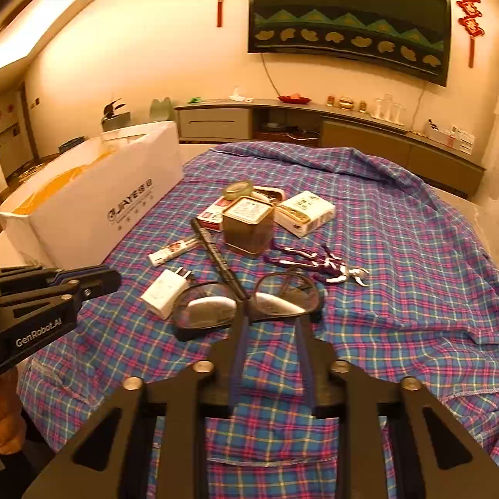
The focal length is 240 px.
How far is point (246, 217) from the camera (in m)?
0.25
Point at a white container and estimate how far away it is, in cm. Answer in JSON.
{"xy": [71, 231], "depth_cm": 20.3}
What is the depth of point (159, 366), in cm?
17.8
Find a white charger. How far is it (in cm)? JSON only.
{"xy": [159, 297], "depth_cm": 21.0}
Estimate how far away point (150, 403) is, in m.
0.06
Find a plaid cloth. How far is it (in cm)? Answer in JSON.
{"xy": [438, 316], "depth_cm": 22.0}
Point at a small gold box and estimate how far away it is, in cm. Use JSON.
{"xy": [248, 217], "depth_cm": 25.4}
